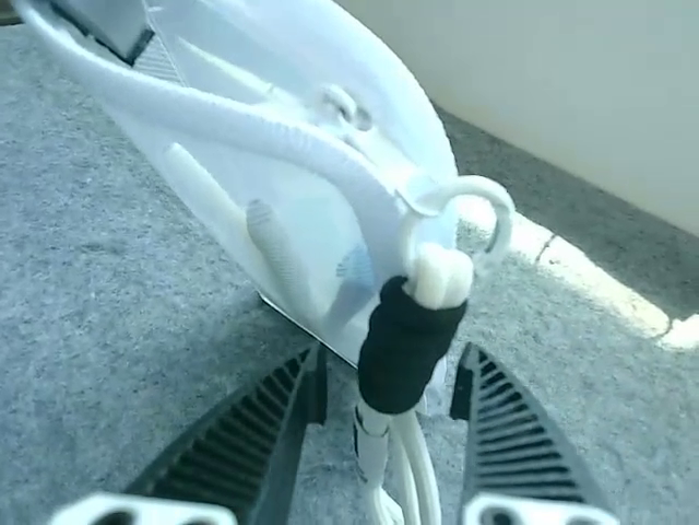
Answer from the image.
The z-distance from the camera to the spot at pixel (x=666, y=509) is 237 mm.
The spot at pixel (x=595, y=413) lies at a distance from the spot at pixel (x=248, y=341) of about 196 mm.
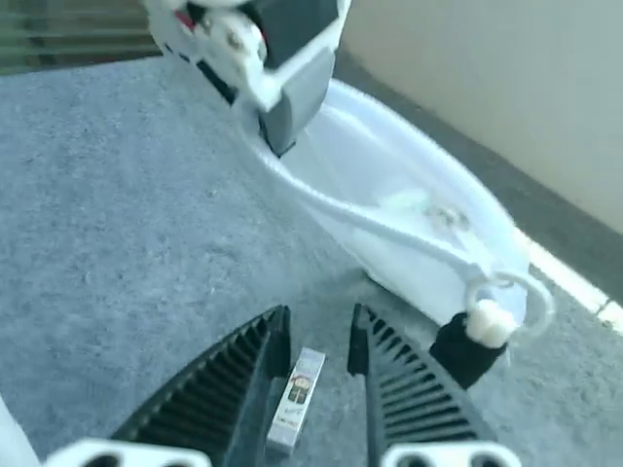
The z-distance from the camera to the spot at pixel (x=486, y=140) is 533 mm.
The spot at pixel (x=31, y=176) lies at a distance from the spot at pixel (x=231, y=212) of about 175 mm.
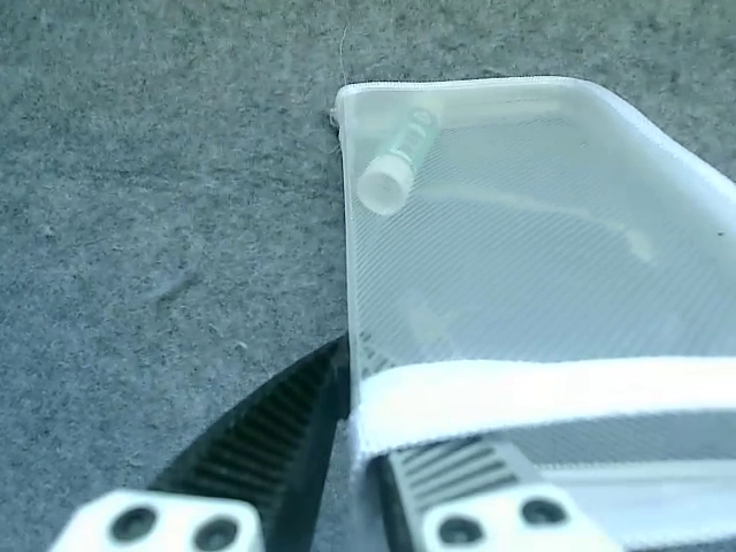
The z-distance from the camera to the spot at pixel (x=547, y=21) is 262 mm.
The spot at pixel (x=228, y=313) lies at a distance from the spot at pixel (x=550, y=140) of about 183 mm.
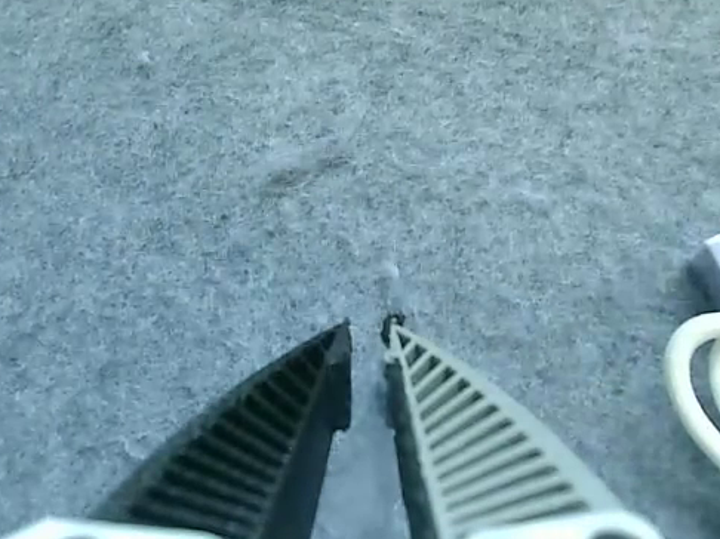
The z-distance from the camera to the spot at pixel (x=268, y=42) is 229 mm.
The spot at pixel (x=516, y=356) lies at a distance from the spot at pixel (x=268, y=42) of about 134 mm.
